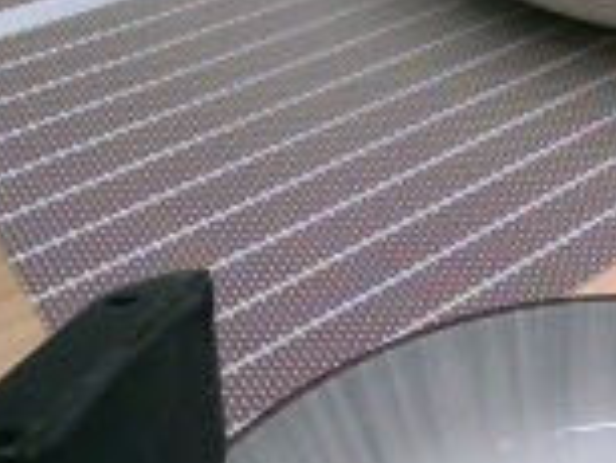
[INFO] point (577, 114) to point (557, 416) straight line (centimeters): 11
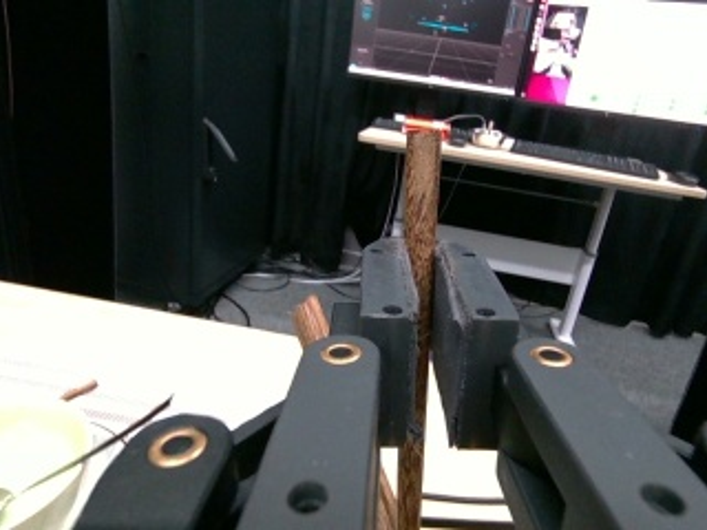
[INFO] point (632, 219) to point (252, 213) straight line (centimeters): 155
